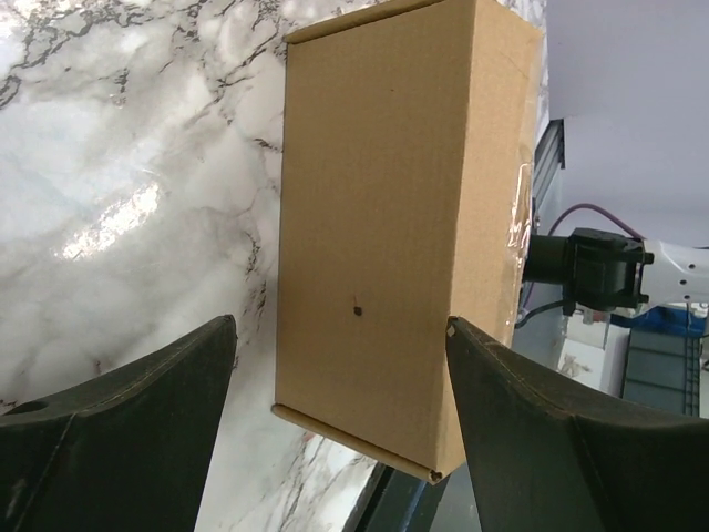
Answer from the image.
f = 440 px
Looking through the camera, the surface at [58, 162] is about 12.7 cm away.
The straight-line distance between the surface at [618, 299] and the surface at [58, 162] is 53.5 cm.
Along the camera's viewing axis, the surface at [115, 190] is 14.2 cm out.
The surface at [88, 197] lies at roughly 13.5 cm from the camera.
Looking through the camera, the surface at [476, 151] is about 15.6 cm away.
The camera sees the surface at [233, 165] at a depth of 18.1 cm.
